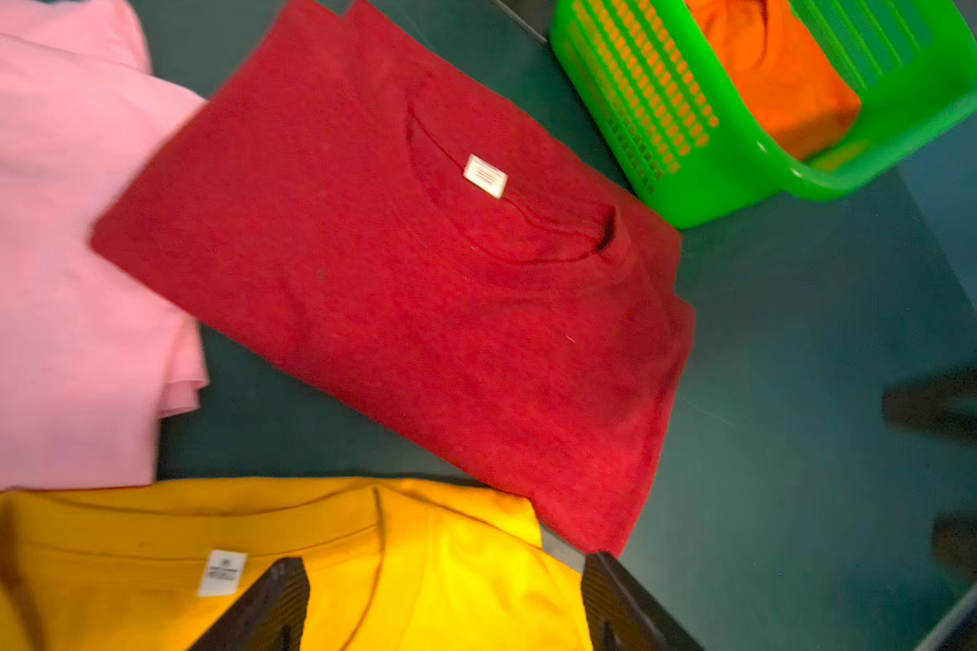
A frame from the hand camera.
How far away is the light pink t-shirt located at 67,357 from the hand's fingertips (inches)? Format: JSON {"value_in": 6.7}
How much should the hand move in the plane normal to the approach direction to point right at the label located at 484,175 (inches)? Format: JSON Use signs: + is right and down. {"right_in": 0.9, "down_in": -2.7}
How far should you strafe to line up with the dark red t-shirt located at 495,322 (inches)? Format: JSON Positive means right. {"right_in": 1.0}
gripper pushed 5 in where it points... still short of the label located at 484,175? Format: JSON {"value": true}
